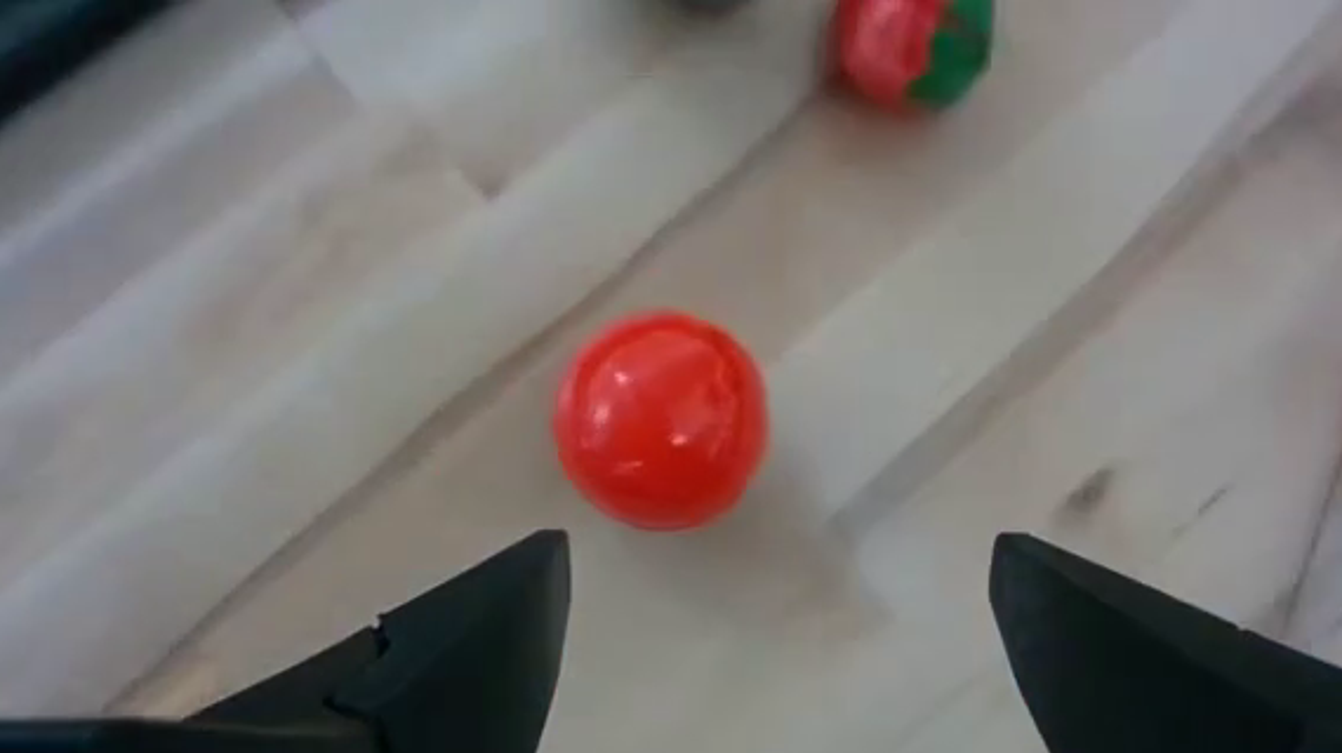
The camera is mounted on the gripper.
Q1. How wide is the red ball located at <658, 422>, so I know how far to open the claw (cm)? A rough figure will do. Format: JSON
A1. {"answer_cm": 5}

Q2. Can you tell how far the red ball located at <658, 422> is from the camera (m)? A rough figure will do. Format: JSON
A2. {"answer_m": 0.17}

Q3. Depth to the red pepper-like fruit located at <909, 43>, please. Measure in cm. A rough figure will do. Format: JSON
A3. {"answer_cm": 19}

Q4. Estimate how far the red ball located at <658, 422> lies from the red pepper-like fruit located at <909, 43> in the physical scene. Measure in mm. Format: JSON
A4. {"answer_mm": 117}

